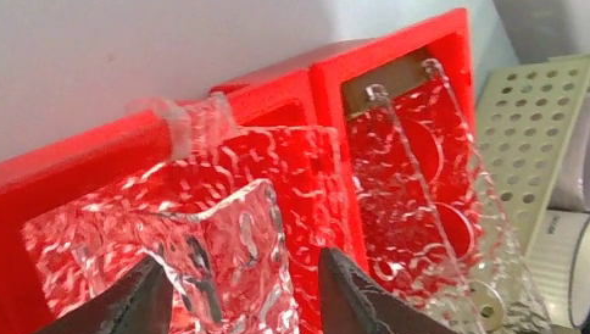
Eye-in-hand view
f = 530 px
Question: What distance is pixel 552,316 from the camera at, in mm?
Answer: 394

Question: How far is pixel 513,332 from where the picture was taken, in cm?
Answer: 27.2

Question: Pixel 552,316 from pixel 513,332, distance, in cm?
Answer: 14.7

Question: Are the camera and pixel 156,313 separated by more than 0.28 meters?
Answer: no

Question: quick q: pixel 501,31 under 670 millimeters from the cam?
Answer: yes

